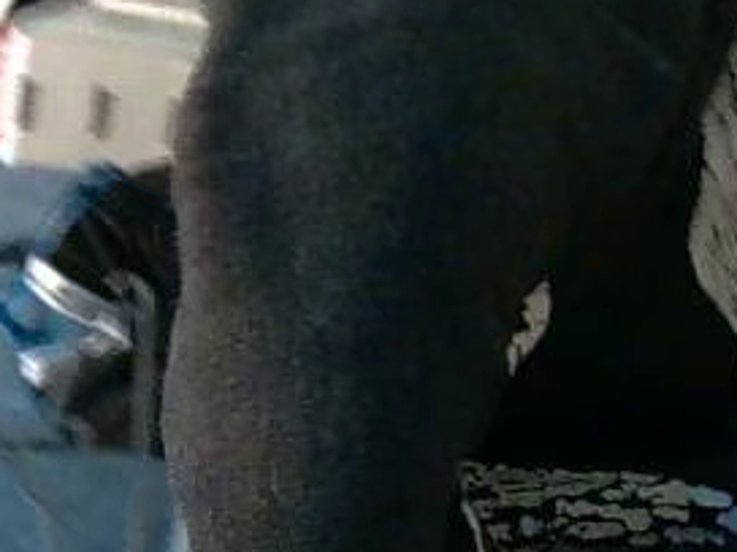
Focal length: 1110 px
Q: How much distance separates the camera from pixel x=269, y=550? (Unit: centimetres) Number only.
A: 6.8
Q: Camera-to-pixel x=440, y=393 range? (Unit: centimetres) Number only.
A: 7.6
Q: Tell me how far into the scene pixel x=247, y=447 sits, measured from the camera. (Unit: centimetres) Number only.
A: 7.0
Q: Relative to the camera, is pixel x=340, y=299 nearer than pixel x=667, y=523?
A: Yes
